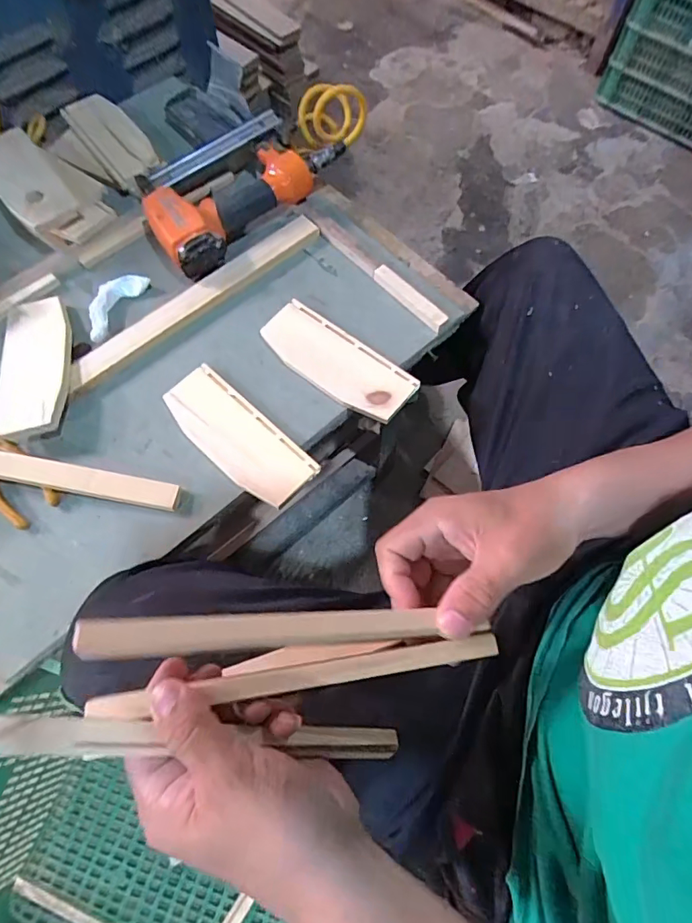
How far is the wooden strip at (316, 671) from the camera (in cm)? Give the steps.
Opposite edges: (83, 712), (496, 637)
Actual span ≈ 23.4 cm
Span in the image = √((496 - 83)² + (712 - 637)²) = 420 px
Focal length ≈ 480 px
Distance = focal length · actual span / span in the image = 480 · 23.4 / 420 = 26.7 cm
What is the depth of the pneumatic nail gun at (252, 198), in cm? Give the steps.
Opposite edges: (150, 229), (351, 126)
Actual span ≈ 28.7 cm
Span in the image = √((351 - 150)² + (229 - 126)²) = 226 px
Distance = focal length · actual span / span in the image = 480 · 28.7 / 226 = 61.0 cm
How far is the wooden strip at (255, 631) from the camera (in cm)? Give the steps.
Opposite edges: (71, 641), (437, 623)
Actual span ≈ 20.4 cm
Span in the image = √((437 - 71)² + (641 - 623)²) = 366 px
Distance = focal length · actual span / span in the image = 480 · 20.4 / 366 = 26.8 cm
